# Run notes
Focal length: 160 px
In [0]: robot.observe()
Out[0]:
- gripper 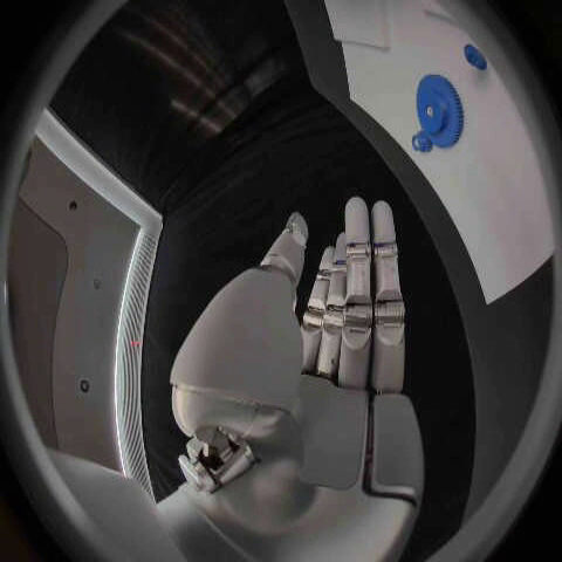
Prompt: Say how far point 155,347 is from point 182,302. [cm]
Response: That's roughly 58.1cm.

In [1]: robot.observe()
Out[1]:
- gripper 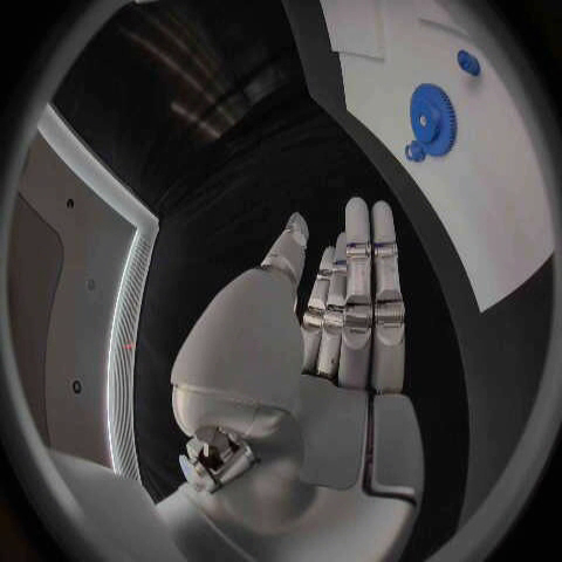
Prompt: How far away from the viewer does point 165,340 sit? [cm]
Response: 101.5cm or so.

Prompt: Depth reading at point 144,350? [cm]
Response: Its depth is about 115.0cm.

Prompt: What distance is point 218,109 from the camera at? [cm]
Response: It's about 81.7cm away.

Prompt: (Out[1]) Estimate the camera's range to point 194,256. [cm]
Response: Roughly 102.9cm from the viewpoint.

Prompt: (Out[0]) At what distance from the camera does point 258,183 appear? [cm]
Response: Estimated at 89.8cm.

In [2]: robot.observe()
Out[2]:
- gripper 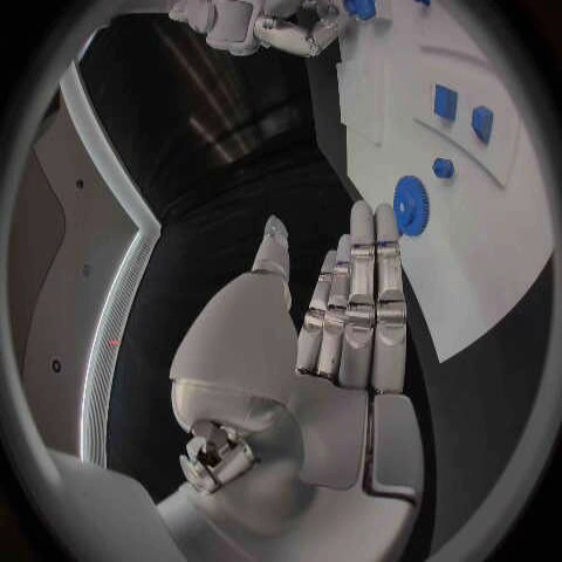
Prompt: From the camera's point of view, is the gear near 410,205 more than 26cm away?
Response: No

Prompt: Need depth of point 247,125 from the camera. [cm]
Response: Approximately 91.8cm.

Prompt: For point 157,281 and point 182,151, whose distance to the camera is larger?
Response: Point 157,281, it's more distant.

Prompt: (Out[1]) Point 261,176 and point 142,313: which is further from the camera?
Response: Point 142,313 sits farther back.

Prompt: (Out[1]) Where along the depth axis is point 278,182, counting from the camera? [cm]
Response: It's 84.7cm away.

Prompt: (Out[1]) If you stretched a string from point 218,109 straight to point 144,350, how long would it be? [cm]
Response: Approximately 176.6cm.

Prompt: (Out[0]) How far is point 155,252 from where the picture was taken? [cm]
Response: It's about 149.5cm away.

